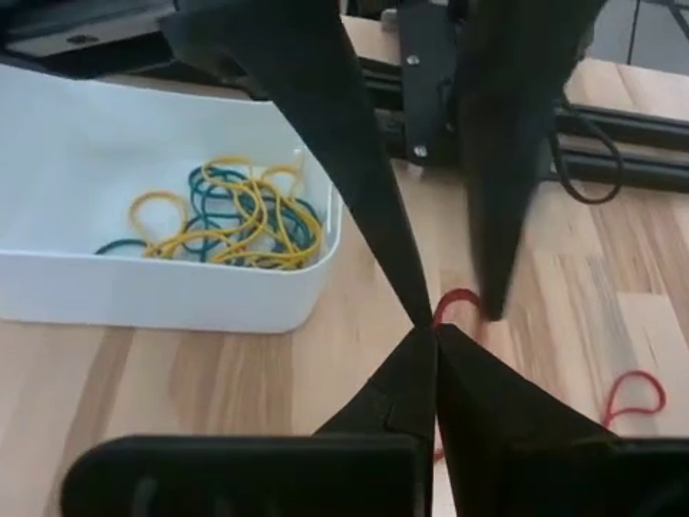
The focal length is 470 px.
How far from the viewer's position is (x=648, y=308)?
0.312m

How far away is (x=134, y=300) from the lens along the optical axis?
0.236 metres

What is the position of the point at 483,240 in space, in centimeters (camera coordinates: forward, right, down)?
(10.0, 3.1, -0.4)

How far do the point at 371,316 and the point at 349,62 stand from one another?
215mm

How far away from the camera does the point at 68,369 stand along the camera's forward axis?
0.835 ft

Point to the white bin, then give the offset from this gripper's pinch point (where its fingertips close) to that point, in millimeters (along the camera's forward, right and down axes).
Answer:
(15, 280), offset (112, -166, -9)

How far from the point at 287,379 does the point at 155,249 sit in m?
0.114

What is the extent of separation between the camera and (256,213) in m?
0.313

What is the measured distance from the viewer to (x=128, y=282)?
0.219 meters

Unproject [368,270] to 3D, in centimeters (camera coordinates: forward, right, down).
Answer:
(30.5, 1.6, 0.8)

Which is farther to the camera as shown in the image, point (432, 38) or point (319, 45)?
point (432, 38)

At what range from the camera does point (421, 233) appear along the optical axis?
1.072 ft

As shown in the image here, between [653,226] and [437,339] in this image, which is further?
[653,226]

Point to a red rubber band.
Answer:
(454, 297)

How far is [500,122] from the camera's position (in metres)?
0.091

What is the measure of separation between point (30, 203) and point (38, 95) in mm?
65

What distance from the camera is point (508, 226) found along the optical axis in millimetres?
98

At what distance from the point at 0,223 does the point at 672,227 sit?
476 millimetres

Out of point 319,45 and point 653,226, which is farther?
point 653,226
